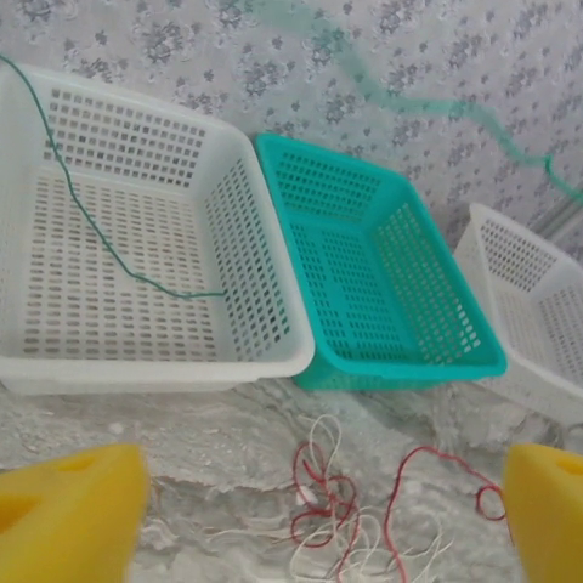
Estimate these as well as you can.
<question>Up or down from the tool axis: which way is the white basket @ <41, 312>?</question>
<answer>Down.</answer>
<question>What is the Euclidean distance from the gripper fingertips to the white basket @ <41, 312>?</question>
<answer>16.1 inches.</answer>
